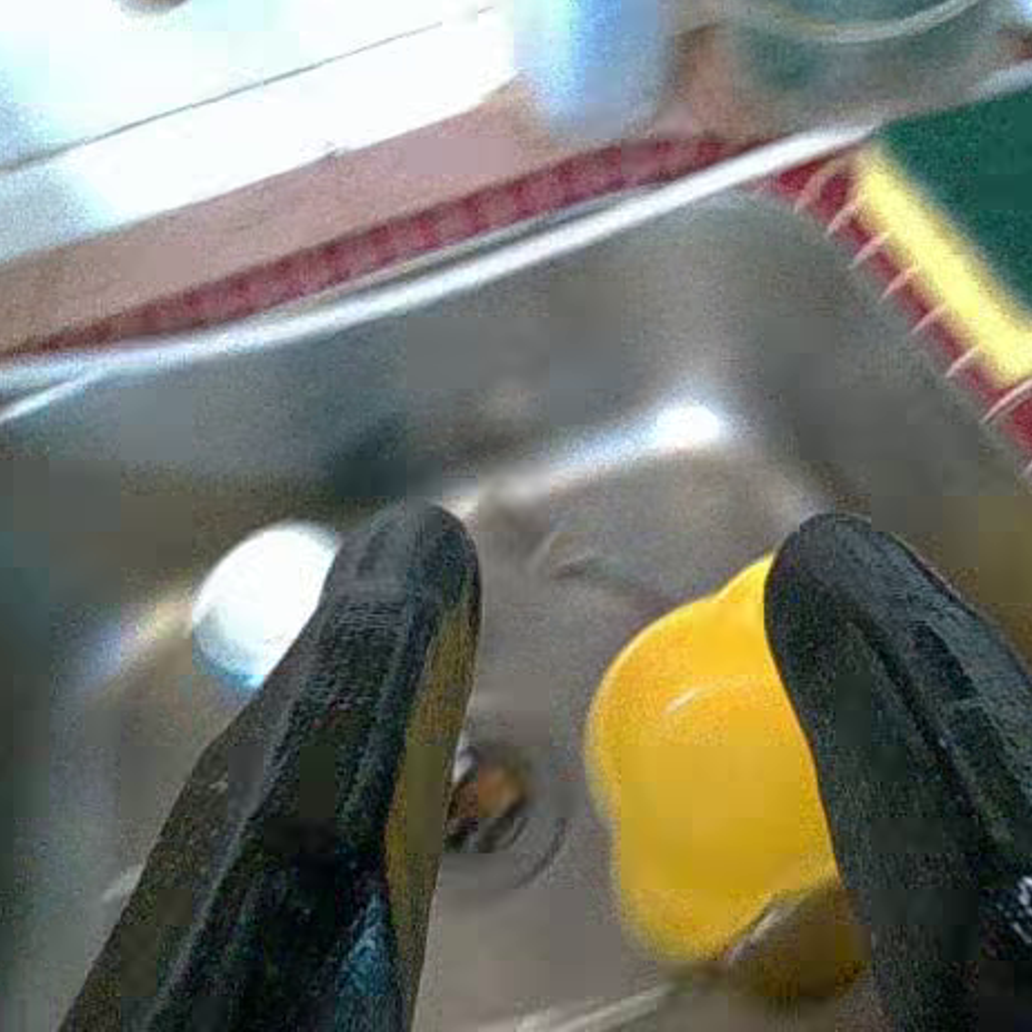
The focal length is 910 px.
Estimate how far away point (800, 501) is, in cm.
40.5
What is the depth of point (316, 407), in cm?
37.3
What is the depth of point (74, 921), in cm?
34.9
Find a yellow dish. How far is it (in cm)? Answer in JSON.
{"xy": [695, 751], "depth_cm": 33.4}
